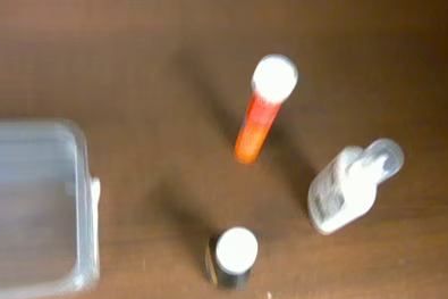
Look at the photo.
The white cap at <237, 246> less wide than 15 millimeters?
no
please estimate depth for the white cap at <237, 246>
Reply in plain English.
Roughly 276 millimeters.
